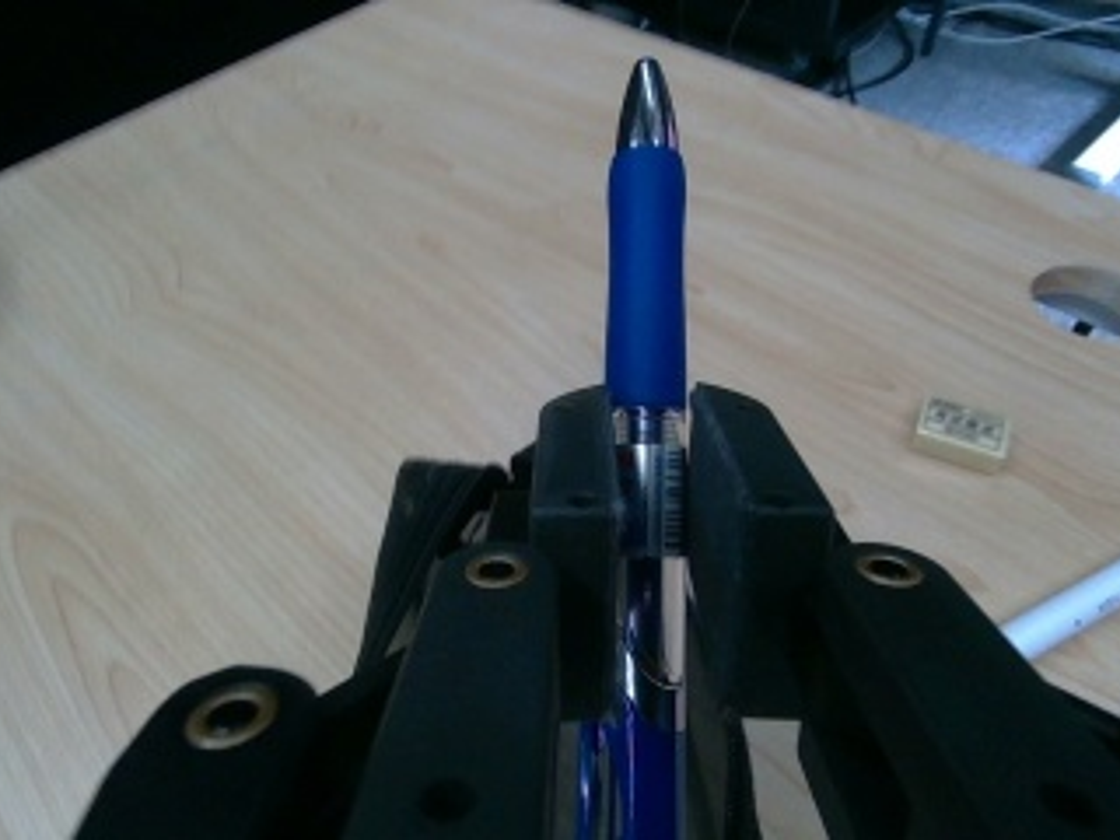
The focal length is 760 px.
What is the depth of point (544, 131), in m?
0.47
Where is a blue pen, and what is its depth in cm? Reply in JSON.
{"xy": [642, 341], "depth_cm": 9.9}
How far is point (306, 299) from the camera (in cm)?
38.3
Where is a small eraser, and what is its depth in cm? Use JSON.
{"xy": [964, 432], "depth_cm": 28.9}
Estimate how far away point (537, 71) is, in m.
0.51
